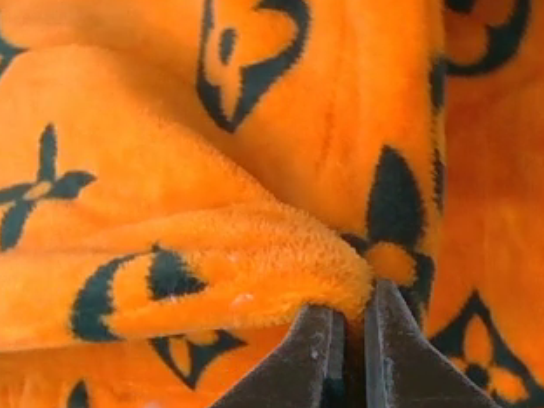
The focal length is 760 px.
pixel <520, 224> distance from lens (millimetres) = 253
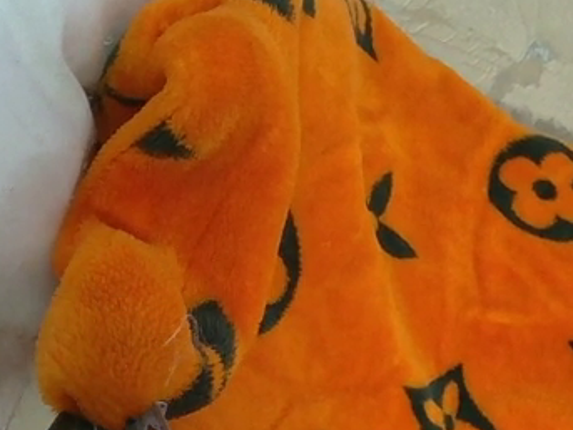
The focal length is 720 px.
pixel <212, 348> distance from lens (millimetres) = 152
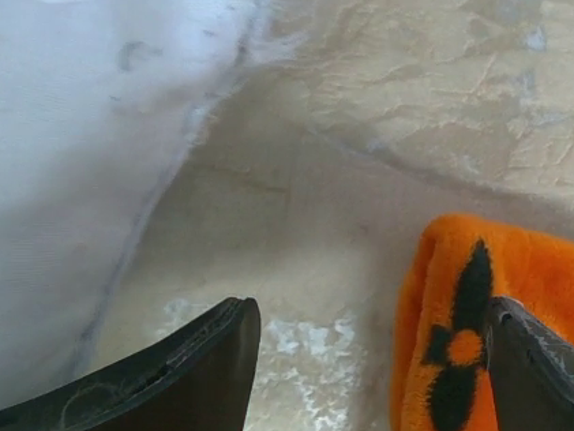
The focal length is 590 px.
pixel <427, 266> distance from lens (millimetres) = 170
